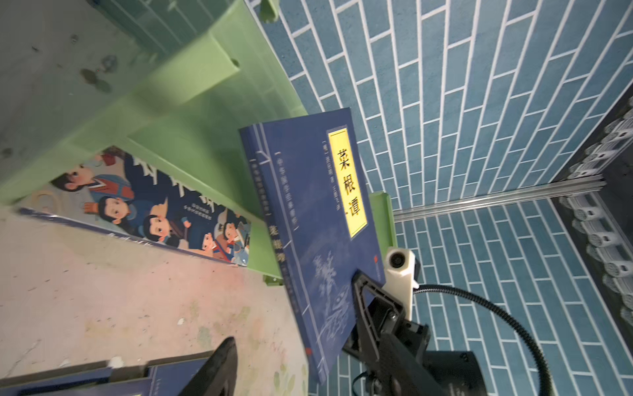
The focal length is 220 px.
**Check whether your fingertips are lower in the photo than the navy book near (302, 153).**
Yes.

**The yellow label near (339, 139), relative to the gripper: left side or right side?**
Right.

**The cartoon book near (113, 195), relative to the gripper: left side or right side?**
Left.

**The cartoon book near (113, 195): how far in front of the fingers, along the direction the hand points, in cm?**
12.9 centimeters.

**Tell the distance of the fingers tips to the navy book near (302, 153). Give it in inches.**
4.6 inches.

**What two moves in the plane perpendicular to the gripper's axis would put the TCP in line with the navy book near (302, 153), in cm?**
Left 0.2 centimeters and up 5.3 centimeters.

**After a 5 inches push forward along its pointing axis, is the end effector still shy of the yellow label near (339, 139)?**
Yes.

